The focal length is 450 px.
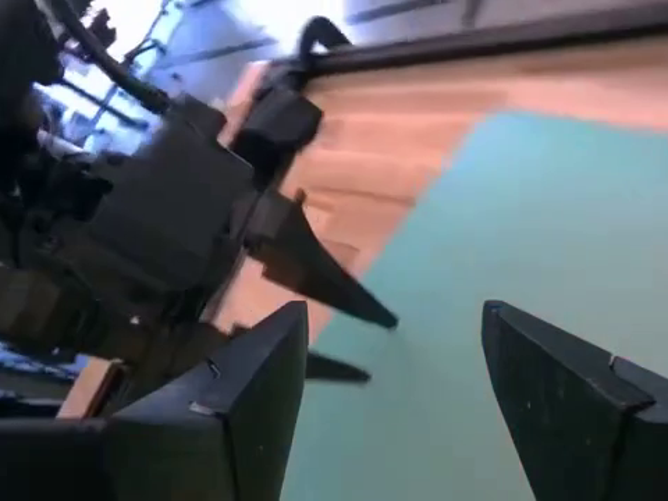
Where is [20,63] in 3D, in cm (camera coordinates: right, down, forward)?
(-9.1, -5.5, 13.7)

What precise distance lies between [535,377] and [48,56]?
168mm

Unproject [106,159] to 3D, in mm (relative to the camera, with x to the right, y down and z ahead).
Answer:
(-90, -36, 185)

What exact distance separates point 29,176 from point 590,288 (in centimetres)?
26.8

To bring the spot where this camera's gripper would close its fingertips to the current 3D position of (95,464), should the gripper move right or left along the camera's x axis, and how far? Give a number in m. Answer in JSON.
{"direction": "left", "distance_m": 0.036}

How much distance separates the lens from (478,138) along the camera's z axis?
343 millimetres

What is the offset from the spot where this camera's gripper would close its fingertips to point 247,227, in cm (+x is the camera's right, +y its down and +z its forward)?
(-5.3, -2.8, 8.6)

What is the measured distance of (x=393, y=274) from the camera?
34.4cm

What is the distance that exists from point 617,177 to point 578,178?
22 mm

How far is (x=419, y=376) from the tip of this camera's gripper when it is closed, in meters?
0.200

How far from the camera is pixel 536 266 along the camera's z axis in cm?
27.1

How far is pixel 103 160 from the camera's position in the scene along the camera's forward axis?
185 millimetres

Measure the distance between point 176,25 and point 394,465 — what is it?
12.218 feet

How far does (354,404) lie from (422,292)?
92mm

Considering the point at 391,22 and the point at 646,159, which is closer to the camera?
the point at 646,159

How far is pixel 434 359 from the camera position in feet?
0.955

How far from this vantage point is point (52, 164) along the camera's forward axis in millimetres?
177

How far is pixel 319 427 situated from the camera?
0.331 m

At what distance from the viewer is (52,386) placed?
1.458 metres

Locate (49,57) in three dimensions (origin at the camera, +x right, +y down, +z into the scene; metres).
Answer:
(-0.091, -0.062, 0.150)

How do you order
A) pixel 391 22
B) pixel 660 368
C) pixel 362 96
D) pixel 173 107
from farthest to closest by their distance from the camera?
pixel 391 22
pixel 362 96
pixel 660 368
pixel 173 107

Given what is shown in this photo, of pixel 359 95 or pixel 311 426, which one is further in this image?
pixel 359 95

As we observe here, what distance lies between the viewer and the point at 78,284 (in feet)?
0.594

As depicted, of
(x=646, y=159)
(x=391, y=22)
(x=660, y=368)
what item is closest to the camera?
(x=660, y=368)

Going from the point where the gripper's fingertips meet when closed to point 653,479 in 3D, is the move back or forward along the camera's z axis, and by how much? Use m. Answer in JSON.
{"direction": "back", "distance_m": 0.054}

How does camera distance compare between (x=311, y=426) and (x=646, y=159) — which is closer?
(x=646, y=159)

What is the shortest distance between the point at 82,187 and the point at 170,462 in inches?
6.61
